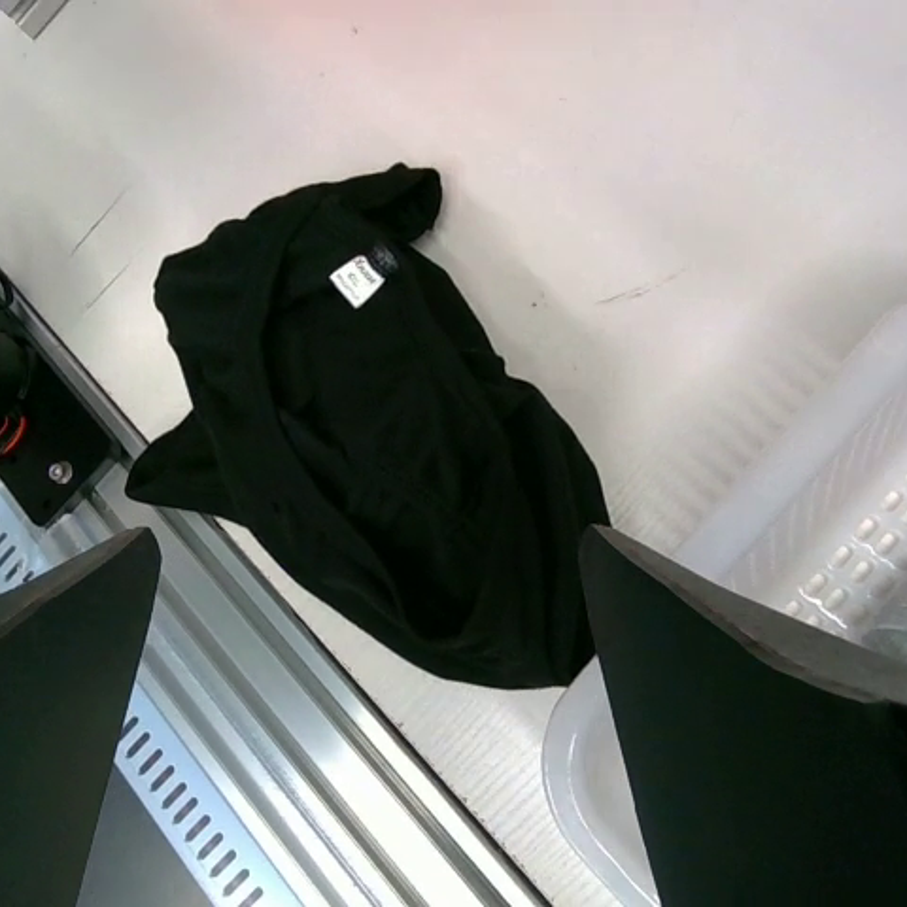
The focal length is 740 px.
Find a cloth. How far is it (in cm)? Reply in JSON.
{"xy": [410, 480], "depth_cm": 32.0}
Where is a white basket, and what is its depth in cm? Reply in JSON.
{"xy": [858, 496], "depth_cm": 31.4}
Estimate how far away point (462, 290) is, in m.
0.394
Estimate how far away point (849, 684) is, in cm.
7.3
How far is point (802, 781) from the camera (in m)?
0.074
